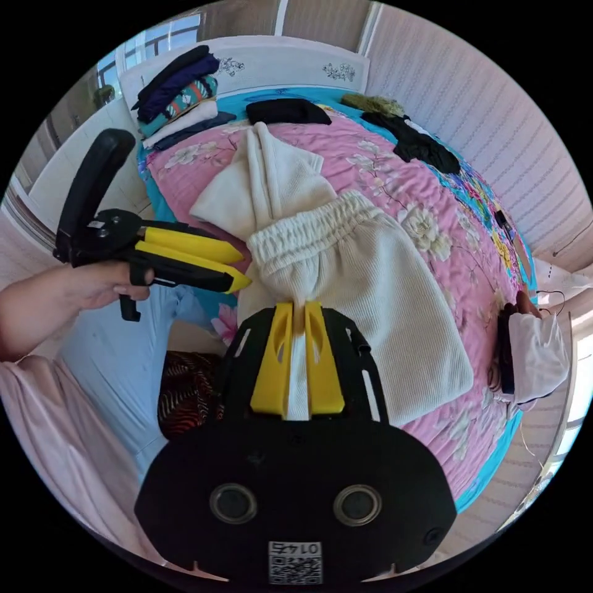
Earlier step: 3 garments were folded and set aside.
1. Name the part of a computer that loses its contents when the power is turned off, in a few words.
RAM, the main memory
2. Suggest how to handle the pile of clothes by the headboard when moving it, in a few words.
Support it from underneath, keeping it level.
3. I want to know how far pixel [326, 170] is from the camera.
37.1cm.
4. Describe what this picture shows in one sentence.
A person using hand-held grippers with yellow jaws works on cream-colored clothing laid on a bed, with other clothes placed around it.
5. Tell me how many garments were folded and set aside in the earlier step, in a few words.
3 garments
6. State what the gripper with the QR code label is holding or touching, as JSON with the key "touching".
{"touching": "cream ribbed garment"}
